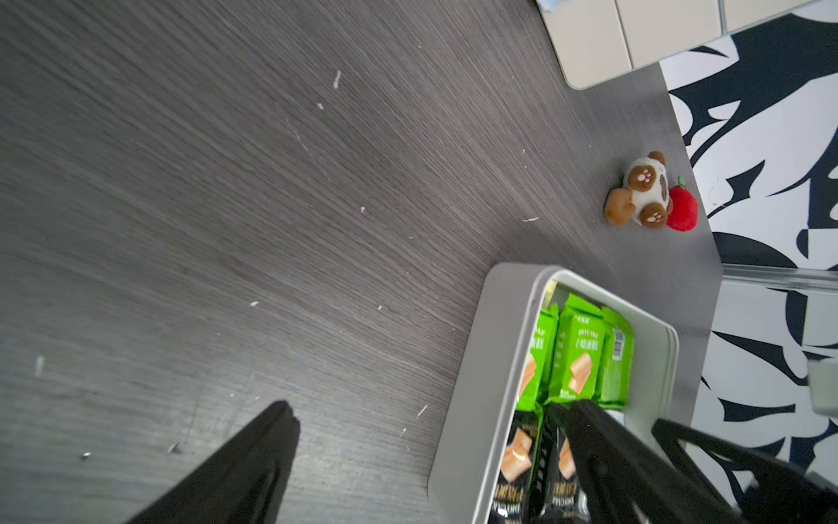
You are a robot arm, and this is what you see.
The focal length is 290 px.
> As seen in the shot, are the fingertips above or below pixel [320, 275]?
Below
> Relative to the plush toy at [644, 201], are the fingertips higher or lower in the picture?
Lower
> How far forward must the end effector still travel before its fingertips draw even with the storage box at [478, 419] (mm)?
Approx. 64 mm
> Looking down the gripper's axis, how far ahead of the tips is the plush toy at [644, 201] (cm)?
Approx. 26.8 cm
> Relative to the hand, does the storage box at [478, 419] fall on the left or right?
Right
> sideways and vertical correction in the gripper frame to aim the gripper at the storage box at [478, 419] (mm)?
Right: 37 mm, down: 90 mm
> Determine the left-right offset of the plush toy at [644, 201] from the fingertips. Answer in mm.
Right: 259 mm
